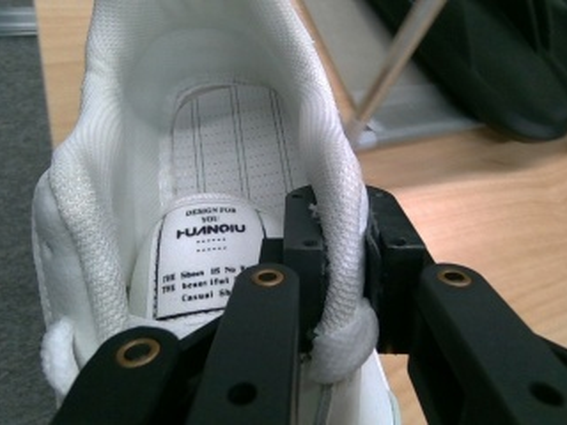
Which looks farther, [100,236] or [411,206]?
[411,206]

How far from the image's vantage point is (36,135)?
2.968ft

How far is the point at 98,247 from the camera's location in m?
0.096

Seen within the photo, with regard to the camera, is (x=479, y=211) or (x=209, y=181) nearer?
(x=209, y=181)

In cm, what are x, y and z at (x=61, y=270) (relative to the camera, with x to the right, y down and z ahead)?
(-5.4, 1.4, 9.5)

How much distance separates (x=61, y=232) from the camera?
0.094 metres

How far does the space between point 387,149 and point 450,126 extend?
5.6cm

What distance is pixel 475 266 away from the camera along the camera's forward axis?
241mm

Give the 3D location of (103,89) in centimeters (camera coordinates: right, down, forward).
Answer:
(-5.4, -3.7, 11.7)

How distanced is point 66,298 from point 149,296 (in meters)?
0.019

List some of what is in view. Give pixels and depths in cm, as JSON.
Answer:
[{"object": "white sneaker", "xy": [188, 160], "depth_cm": 16.6}]

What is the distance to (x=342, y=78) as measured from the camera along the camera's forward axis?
276mm

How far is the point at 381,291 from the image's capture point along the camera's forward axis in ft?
0.260

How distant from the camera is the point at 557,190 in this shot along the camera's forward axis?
28.9 centimetres

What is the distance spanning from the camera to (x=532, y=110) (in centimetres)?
26.0

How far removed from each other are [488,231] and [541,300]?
54mm

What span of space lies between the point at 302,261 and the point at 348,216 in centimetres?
1.6

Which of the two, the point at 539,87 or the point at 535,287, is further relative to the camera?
the point at 539,87
